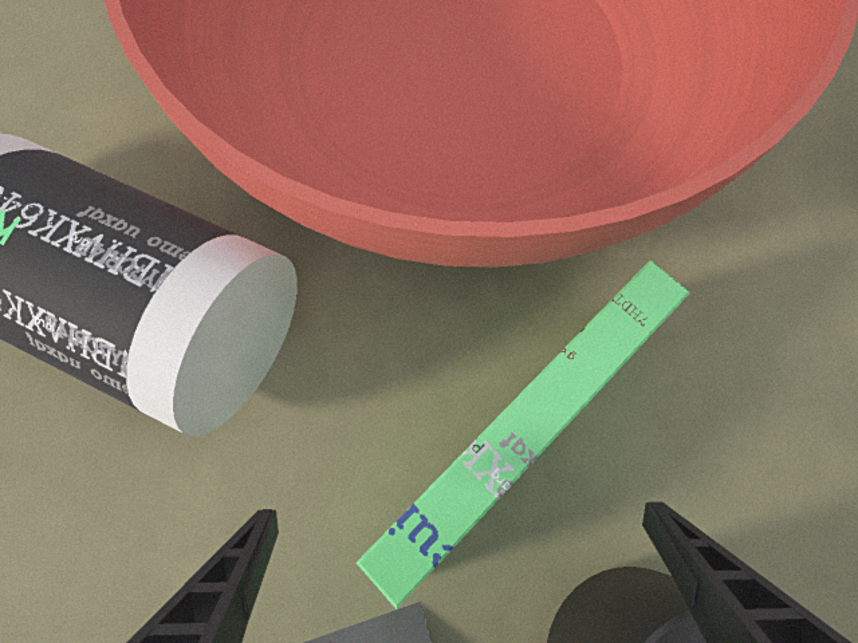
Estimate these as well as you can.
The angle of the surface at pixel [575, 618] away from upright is 0°.
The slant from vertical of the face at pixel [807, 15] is 9°.
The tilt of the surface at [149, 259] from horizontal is 12°.
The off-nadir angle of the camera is 18°.
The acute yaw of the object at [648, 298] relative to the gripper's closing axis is 44°.
